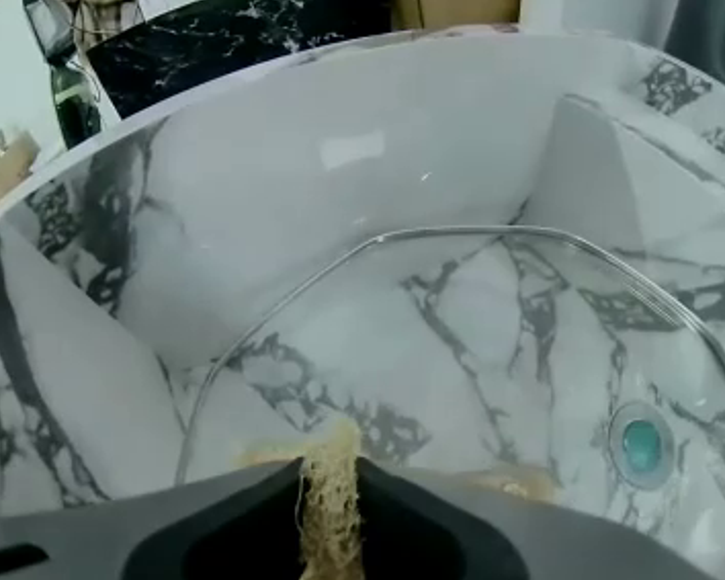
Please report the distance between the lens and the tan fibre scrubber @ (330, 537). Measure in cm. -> It's roughly 8.9 centimetres from the lens.
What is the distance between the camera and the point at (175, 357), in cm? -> About 19.1 centimetres.
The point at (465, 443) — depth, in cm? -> Roughly 17.1 centimetres.
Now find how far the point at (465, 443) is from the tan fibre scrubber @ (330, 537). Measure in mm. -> They're about 110 millimetres apart.
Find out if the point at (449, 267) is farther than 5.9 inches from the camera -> Yes
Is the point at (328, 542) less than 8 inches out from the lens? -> Yes
